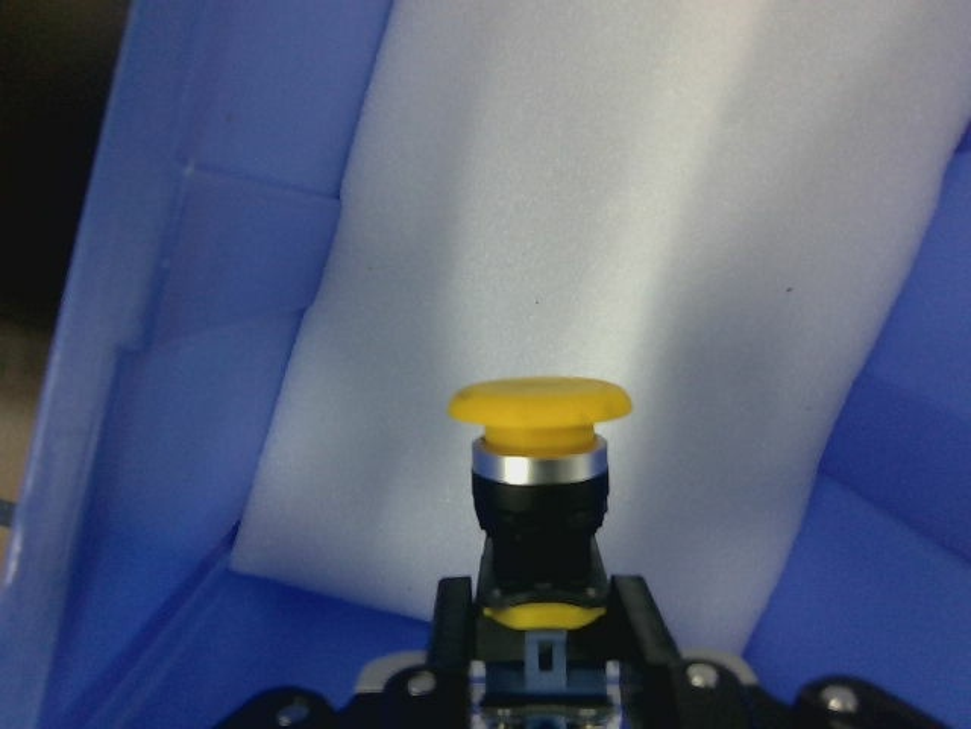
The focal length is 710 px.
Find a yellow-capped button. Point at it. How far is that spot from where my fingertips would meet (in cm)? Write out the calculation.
Where the fingertips would meet: pixel (540, 618), depth ≈ 16.0 cm
Yellow-capped button: pixel (534, 416), depth ≈ 14.1 cm
Ahead = object depth − fingertip depth = 14.1 − 16.0 = -1.9 cm
Right of the fingertips ≈ -0.3 cm
Down from the fingertips ≈ -4.7 cm
Straight-line distance = √(ahead² + right² + down²) = √((-1.9)² + (-0.3)² + (-4.7)²) = 5.1 cm
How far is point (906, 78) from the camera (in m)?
0.21
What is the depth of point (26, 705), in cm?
12.2
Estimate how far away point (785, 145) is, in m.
0.21
